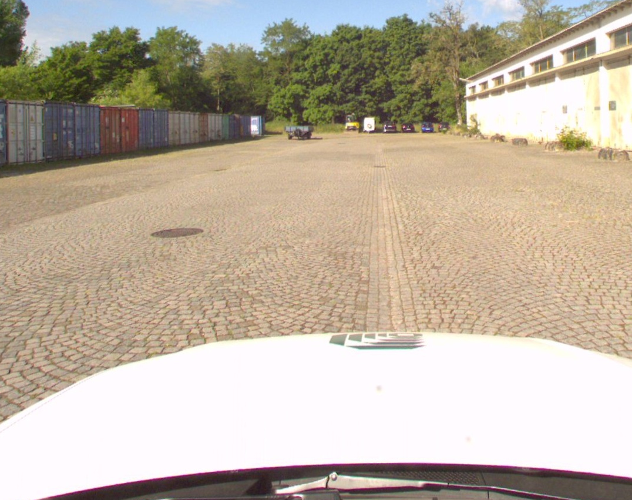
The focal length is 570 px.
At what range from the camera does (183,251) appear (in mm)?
7458

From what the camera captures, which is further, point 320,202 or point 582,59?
point 582,59

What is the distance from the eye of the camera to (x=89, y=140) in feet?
94.4

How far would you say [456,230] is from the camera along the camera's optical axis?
25.9 feet

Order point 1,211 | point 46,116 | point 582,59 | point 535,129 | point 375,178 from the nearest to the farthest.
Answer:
point 1,211 < point 375,178 < point 582,59 < point 46,116 < point 535,129

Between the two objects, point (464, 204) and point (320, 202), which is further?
point (320, 202)

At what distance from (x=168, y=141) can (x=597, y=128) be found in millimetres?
27693

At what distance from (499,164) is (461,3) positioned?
46.4m

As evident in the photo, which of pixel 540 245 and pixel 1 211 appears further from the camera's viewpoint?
pixel 1 211

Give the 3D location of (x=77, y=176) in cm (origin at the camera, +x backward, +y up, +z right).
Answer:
(-1952, 248, -778)

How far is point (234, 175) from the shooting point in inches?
750

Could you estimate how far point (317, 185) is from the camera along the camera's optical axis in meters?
14.4

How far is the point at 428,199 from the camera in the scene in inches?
435

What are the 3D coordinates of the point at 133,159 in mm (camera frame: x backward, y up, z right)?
(-28714, 4488, -8889)

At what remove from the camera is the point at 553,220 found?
7991mm

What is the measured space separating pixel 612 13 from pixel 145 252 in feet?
68.7

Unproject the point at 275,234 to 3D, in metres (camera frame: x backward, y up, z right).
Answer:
(-8.26, 0.25, -0.54)

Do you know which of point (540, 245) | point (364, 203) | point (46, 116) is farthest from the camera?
point (46, 116)

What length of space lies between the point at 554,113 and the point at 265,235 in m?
26.0

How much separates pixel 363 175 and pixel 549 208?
8.67 m

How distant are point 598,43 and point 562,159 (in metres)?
7.76

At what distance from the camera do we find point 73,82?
226 ft

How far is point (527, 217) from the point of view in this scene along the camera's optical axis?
836 centimetres
